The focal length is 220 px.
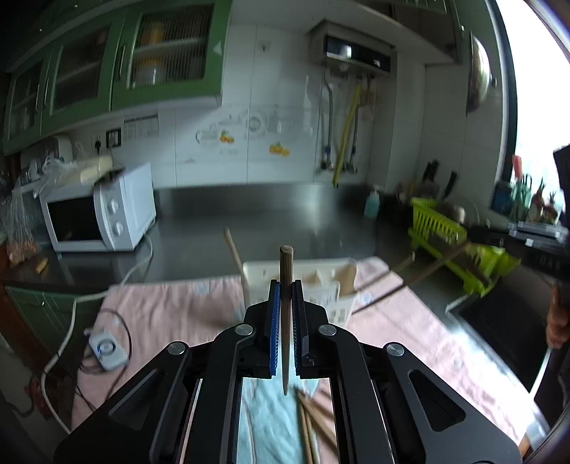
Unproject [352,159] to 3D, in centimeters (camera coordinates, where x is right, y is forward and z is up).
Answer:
(33.4, 106.0, 36.7)

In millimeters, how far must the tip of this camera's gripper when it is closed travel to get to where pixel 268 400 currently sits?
266

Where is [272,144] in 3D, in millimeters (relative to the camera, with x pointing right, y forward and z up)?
(-69, 953, 396)

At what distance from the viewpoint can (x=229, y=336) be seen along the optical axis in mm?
74

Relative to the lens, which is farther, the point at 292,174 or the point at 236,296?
the point at 292,174

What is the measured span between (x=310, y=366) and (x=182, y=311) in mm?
438

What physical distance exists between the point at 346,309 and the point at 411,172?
1001 mm

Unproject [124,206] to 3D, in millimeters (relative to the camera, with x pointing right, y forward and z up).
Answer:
(-500, 536, 75)

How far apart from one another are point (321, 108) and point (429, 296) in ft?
2.990

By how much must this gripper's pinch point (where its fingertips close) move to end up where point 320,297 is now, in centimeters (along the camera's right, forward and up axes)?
(5.1, 19.9, -6.8)

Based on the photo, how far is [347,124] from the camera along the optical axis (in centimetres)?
93.3

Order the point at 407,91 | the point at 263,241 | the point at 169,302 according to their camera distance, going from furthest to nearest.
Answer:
the point at 407,91, the point at 263,241, the point at 169,302

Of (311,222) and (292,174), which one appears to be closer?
(311,222)

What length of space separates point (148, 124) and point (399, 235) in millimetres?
1216

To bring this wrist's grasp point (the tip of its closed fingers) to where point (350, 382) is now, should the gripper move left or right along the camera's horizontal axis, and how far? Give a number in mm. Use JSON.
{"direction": "right", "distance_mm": 19}

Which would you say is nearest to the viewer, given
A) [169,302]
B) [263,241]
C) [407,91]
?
[169,302]

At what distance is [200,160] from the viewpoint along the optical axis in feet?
2.915

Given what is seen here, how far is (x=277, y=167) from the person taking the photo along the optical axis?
3.313 feet

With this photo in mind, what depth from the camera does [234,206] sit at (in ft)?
3.299

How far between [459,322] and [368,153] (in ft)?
3.108

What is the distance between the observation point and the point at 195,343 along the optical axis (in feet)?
1.138

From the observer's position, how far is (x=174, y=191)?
2.940ft

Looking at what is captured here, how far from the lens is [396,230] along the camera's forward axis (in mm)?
939

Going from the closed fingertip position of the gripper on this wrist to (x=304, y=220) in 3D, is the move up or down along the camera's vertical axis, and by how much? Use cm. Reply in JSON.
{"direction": "up", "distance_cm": 8.2}

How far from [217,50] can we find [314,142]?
64.7cm

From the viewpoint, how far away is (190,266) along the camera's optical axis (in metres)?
0.582

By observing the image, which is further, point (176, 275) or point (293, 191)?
point (293, 191)
